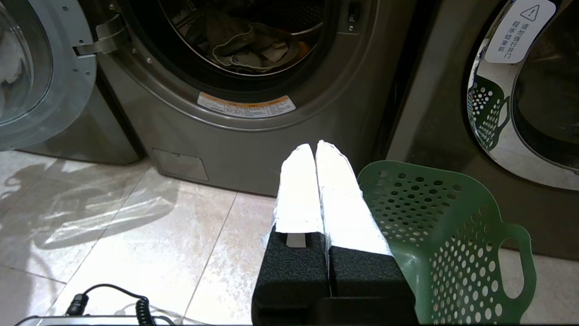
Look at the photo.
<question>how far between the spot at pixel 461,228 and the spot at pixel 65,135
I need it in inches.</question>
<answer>46.3</answer>
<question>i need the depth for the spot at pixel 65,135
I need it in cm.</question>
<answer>95.8</answer>
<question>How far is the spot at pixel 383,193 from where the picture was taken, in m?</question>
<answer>0.712</answer>
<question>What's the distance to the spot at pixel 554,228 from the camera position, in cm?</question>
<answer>73.8</answer>
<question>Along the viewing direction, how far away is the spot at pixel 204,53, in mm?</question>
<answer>767</answer>
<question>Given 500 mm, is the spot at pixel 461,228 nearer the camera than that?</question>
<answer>no</answer>
